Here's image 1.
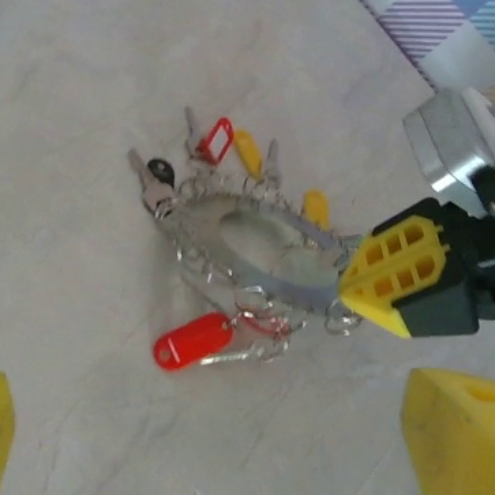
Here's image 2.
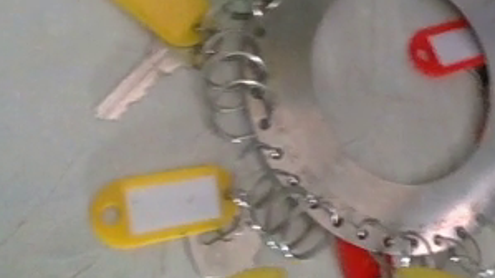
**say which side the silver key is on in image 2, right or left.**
Left.

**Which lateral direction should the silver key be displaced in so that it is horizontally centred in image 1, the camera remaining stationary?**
Right.

